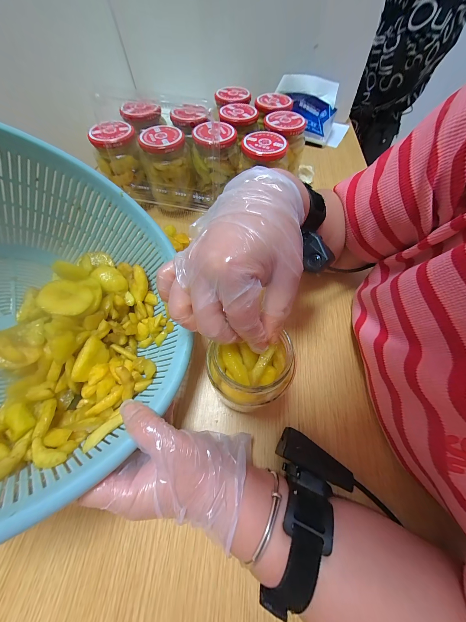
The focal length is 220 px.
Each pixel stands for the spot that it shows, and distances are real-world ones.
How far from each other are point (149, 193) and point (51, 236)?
0.182 m

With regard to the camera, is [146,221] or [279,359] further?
[146,221]

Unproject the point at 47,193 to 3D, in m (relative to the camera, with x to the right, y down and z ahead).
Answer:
(-0.213, -0.134, 0.248)

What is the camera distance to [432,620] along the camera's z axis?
133 millimetres

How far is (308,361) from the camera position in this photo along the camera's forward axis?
29.0 cm

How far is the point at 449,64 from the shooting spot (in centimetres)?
70.1

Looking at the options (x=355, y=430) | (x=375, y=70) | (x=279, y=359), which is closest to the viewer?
(x=279, y=359)

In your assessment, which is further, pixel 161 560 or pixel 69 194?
pixel 69 194

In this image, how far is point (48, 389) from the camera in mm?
218

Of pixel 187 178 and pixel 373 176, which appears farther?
pixel 187 178

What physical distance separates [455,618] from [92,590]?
0.278 metres

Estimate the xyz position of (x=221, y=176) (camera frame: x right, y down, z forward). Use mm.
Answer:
(-21, -234, 376)

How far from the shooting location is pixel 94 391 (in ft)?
0.756

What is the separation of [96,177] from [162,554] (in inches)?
15.30

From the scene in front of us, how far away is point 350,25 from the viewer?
0.491m

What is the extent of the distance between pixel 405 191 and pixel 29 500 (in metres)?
0.391

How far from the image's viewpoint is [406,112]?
76.9 centimetres

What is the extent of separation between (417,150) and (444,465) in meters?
0.268

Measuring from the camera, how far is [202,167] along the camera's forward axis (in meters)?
0.368

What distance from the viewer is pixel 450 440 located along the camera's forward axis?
0.167m

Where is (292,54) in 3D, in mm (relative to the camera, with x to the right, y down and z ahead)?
(133, -570, 480)

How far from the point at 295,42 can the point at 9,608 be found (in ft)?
3.028

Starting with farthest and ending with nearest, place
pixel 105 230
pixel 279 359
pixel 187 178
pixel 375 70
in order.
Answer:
pixel 375 70 → pixel 187 178 → pixel 105 230 → pixel 279 359
